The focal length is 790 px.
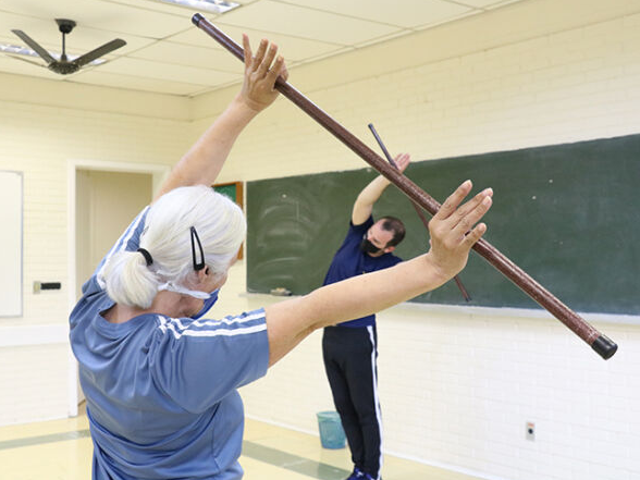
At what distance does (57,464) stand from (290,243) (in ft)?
8.03

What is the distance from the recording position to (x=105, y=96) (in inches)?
284

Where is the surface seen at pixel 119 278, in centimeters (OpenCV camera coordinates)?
(-35, 7, 139)

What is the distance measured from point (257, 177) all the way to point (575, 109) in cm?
307

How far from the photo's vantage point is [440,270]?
124 cm

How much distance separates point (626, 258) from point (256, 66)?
10.6 feet

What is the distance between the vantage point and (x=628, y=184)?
4.33 m

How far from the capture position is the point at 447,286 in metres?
5.23

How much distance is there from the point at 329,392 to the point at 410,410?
0.85 m

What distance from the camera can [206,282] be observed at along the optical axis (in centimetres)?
145

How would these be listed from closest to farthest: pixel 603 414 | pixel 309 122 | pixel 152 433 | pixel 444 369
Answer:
pixel 152 433, pixel 603 414, pixel 444 369, pixel 309 122

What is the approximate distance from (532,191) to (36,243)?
14.1ft

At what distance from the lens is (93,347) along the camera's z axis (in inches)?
57.7

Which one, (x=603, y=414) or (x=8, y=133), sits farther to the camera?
(x=8, y=133)

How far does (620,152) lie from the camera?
172 inches

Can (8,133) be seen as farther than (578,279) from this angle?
Yes

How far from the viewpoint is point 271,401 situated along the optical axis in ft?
22.1

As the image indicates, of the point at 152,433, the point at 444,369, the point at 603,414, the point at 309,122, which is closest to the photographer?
the point at 152,433

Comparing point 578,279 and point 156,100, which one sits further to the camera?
point 156,100

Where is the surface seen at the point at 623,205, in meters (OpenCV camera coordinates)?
(1.66, -0.19, 4.35)

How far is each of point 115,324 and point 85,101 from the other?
6.09 meters

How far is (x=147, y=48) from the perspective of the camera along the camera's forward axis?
19.2 ft

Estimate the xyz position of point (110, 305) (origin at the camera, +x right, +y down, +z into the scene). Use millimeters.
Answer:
(-404, 126, 1513)
